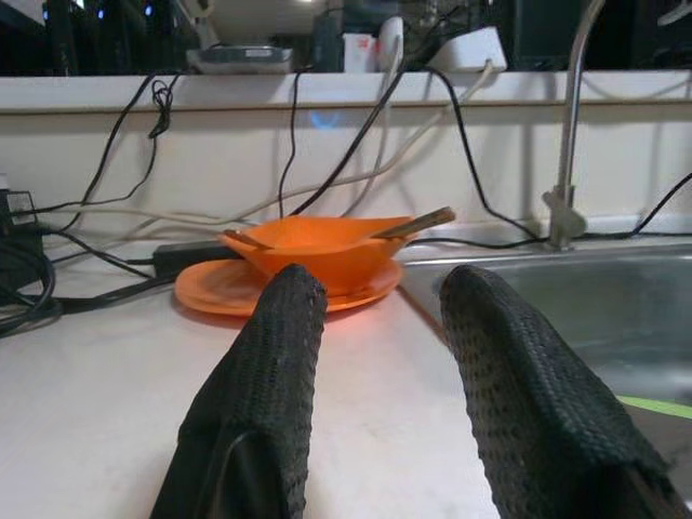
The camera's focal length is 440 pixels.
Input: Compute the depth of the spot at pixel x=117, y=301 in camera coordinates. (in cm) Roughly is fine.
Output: 43
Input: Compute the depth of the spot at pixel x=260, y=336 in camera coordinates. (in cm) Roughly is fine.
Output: 7
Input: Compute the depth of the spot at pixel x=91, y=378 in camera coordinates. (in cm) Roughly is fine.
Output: 28
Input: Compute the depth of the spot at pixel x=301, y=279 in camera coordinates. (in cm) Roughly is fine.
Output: 9
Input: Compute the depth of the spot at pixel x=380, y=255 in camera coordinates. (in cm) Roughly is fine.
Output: 39
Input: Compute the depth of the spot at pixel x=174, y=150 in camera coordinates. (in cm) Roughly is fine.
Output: 57
